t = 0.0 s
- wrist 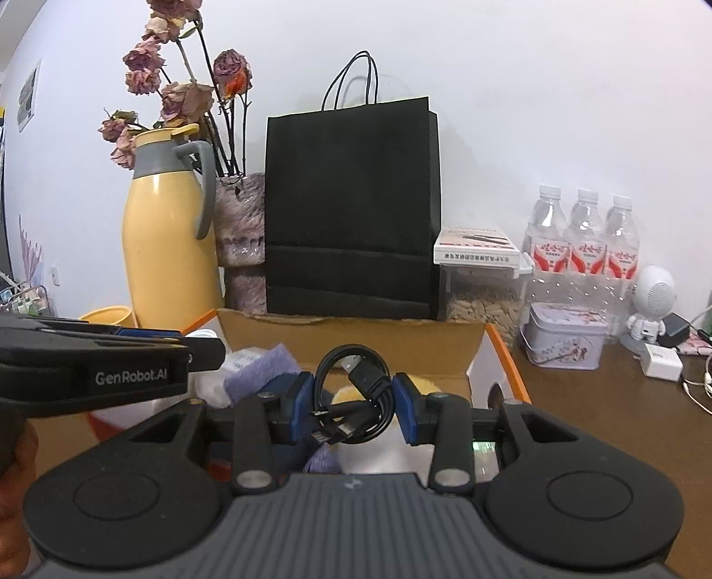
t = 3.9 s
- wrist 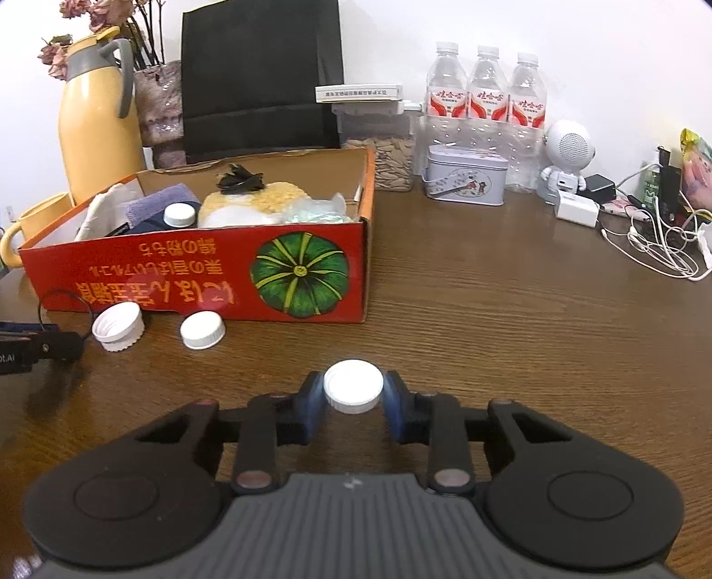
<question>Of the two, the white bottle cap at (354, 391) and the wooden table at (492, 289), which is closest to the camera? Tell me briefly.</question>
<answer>The white bottle cap is closer.</answer>
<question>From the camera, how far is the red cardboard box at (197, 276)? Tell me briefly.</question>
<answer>20.0 cm.</answer>
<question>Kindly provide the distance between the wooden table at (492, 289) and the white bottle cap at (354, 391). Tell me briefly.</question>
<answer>Close to 16.7 cm.</answer>
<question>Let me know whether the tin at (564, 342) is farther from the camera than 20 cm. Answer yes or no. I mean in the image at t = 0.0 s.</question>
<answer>Yes.</answer>
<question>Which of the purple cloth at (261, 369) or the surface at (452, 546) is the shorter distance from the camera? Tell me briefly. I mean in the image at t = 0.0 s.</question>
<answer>The surface at (452, 546).</answer>
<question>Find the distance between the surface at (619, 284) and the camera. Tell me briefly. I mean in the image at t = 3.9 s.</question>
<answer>The surface at (619, 284) sits about 25.3 cm away.</answer>
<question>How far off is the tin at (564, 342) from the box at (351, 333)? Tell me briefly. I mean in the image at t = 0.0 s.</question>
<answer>About 26.6 cm, straight-line.</answer>
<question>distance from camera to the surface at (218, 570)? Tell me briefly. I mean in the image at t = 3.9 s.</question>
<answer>About 3.1 cm from the camera.</answer>
